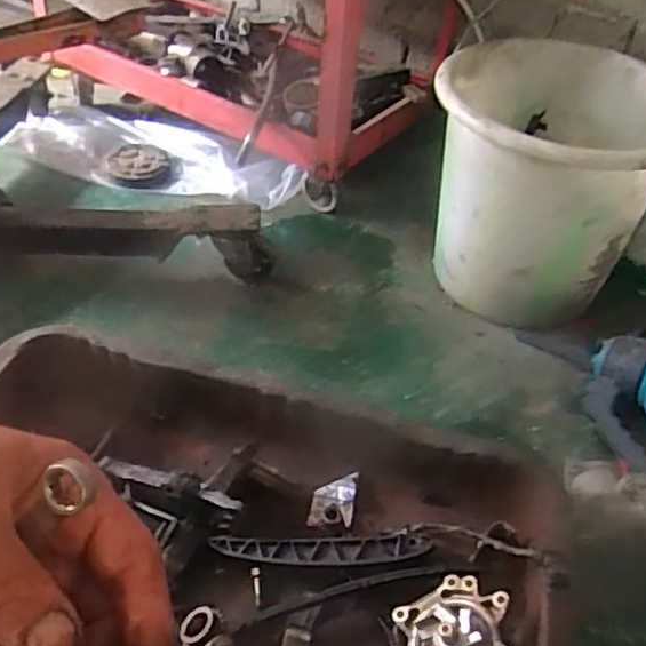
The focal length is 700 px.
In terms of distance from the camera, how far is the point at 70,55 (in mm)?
1268

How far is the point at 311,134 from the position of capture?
3.579ft

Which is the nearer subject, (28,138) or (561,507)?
(561,507)

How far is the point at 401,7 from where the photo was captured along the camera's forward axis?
1.273 m

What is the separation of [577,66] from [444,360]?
456 millimetres

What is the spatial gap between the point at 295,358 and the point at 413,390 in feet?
0.535

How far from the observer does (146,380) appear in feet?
2.662

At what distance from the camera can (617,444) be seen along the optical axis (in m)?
0.851

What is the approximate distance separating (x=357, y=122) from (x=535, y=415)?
0.551 metres

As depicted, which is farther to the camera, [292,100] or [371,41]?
[371,41]

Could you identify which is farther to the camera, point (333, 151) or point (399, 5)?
point (399, 5)

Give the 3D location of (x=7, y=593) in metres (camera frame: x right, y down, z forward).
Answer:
(-0.093, 0.080, 0.204)

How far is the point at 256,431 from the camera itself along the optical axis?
0.793 metres

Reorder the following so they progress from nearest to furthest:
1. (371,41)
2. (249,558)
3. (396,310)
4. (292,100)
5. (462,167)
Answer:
(249,558) < (462,167) < (396,310) < (292,100) < (371,41)

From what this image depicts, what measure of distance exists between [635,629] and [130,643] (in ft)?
2.054

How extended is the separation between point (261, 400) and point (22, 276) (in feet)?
1.429

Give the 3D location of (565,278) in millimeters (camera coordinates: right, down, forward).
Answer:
(324, -59, 933)

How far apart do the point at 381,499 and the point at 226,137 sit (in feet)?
2.388

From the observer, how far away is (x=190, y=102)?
119.2 centimetres

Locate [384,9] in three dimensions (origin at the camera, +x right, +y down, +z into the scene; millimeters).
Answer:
(113, -569, 1292)

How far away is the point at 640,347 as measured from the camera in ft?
2.883

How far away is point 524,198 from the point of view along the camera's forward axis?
2.769 ft

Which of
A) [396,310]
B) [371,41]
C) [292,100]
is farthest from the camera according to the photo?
[371,41]
